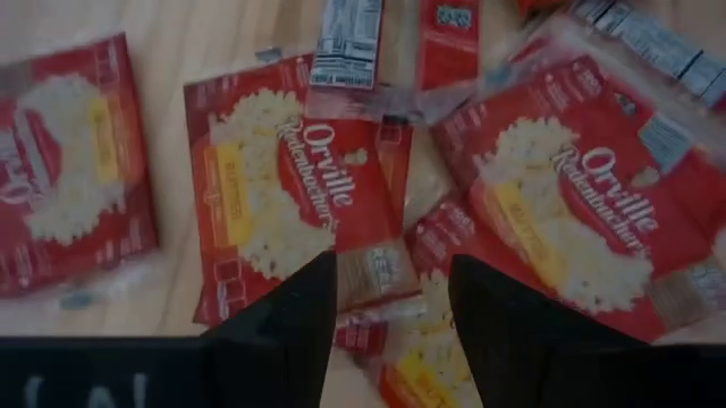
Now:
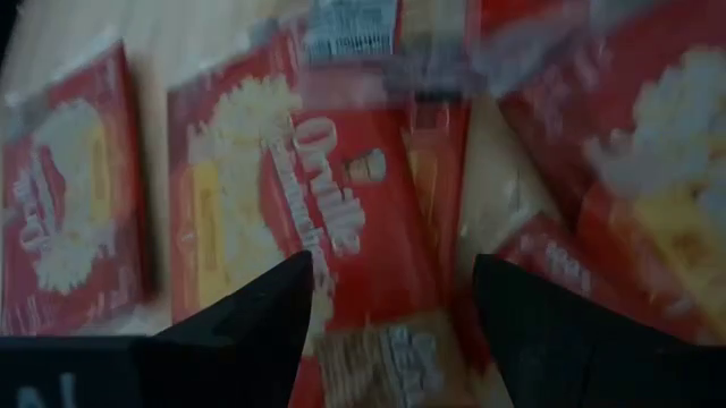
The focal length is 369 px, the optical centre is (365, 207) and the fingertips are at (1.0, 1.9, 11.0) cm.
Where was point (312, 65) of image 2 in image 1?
[316, 88]
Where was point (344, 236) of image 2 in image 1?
[342, 198]
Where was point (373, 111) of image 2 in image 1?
[359, 125]
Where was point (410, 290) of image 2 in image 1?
[383, 228]
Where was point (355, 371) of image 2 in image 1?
[351, 278]
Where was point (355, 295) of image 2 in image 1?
[350, 230]
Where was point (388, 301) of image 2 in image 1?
[371, 233]
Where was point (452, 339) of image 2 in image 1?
[406, 254]
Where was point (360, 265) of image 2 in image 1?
[352, 214]
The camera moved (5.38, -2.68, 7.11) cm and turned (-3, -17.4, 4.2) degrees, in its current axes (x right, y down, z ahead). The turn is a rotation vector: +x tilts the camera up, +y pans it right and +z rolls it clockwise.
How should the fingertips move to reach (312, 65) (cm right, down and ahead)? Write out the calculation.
Same point in image 1: (316, 88)
Lens distortion: small
With the camera's turn undone = (316, 88) rotated by (3, 17.4, -4.2) degrees = (419, 66)
Shift in x = 419 − 312 = 107 px
Pixels from centre = 419 − 365 = 54 px
Depth = (focal length × move right − pixels from centre × move ahead) ÷ shift = (369 × 5.38 − 54 × 7.11) ÷ 107 = (1985.22 − 383.94) ÷ 107 = 1601.28 ÷ 107 = 15.0 cm
Right of the camera = (x − centre x) × depth ÷ focal length = (312 − 365) × 15.0 ÷ 369 = -2.2 cm
Down from the camera = (y − centre y) × depth ÷ focal length = (65 − 207) × 15.0 ÷ 369 = -5.8 cm
From the fingertips = (right, down, depth) − fingertips = (-2.2, -5.8, 15.0) − (1.0, 1.9, 11.0) = (-3.2, -7.7, 4.0) cm
If I closed now, would that point be between the fingertips? no
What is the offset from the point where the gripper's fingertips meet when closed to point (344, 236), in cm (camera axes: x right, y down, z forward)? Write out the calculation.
Same point in image 1: (342, 198)
Lens distortion: small
With the camera's turn undone = (342, 198) rotated by (3, 17.4, -4.2) degrees = (455, 176)
Shift in x = 455 − 344 = 111 px
Pixels from centre = 455 − 365 = 90 px
Depth = (focal length × move right − pixels from centre × move ahead) ÷ shift = (369 × 5.38 − 90 × 7.11) ÷ 111 = (1985.22 − 639.9) ÷ 111 = 1345.32 ÷ 111 = 12.1 cm
Right of the camera = (x − centre x) × depth ÷ focal length = (344 − 365) × 12.1 ÷ 369 = -0.7 cm
Down from the camera = (y − centre y) × depth ÷ focal length = (236 − 207) × 12.1 ÷ 369 = 1.0 cm
From the fingertips = (right, down, depth) − fingertips = (-0.7, 1.0, 12.1) − (1.0, 1.9, 11.0) = (-1.7, -0.9, 1.1) cm
If I closed now, would that point be between the fingertips? maybe
